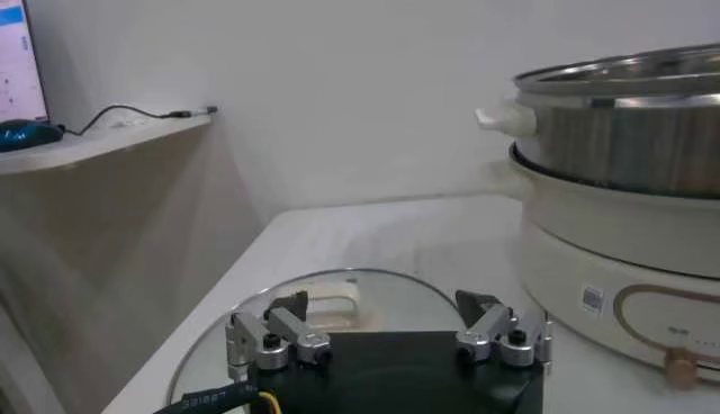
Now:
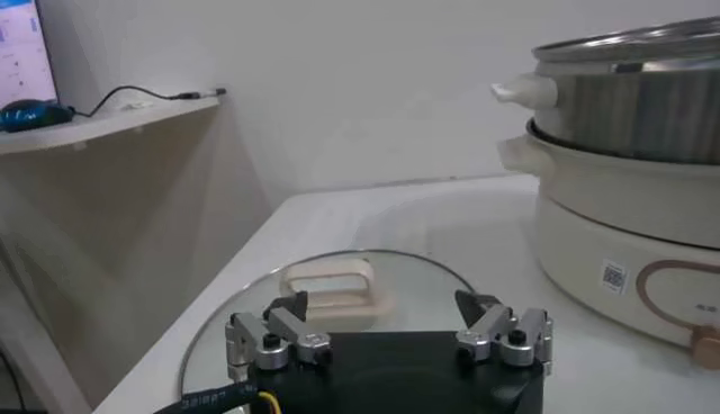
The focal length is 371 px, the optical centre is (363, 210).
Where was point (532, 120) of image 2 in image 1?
[514, 145]
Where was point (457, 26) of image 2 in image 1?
[444, 48]
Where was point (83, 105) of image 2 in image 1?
[74, 122]
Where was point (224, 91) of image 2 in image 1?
[215, 109]
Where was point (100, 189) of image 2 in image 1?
[89, 205]
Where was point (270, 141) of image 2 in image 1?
[261, 158]
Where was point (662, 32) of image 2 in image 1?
[635, 60]
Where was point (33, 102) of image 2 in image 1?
[22, 122]
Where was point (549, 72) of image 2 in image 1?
[528, 102]
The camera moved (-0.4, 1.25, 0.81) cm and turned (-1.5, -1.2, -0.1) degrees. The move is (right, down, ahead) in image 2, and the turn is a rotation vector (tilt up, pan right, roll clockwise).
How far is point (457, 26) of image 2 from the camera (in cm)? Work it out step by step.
Same point in image 1: (444, 48)
Lens distortion: small
Without the rotation = (444, 48) rotated by (1.5, 1.2, 0.1) degrees = (453, 36)
Shift in y = 36 − 26 = 10 px
Pixels from centre = 36 − 210 = -174 px
Depth = (focal length × move down − pixels from centre × move ahead) ÷ shift = (371 × 1.25 − (-174) × 0.81) ÷ 10 = (463.75 − (-140.94)) ÷ 10 = 604.69 ÷ 10 = 60.5 cm
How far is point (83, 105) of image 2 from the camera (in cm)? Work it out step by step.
Same point in image 1: (74, 122)
Lens distortion: small
Without the rotation = (74, 122) rotated by (1.5, 1.2, 0.1) degrees = (85, 113)
Shift in y = 113 − 105 = 8 px, too small to triangulate
Estimated depth ≈ 75.3 cm
